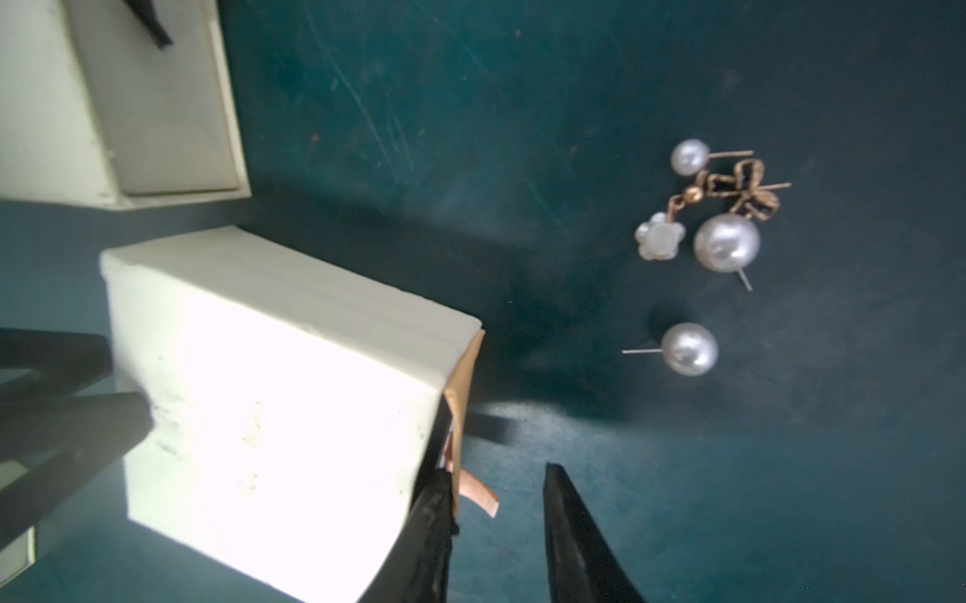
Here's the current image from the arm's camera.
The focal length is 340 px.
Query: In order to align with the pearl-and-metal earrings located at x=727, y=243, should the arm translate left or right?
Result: right
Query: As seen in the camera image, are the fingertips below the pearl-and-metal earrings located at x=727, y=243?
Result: yes
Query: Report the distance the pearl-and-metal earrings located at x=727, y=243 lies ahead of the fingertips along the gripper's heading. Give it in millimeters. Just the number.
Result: 20
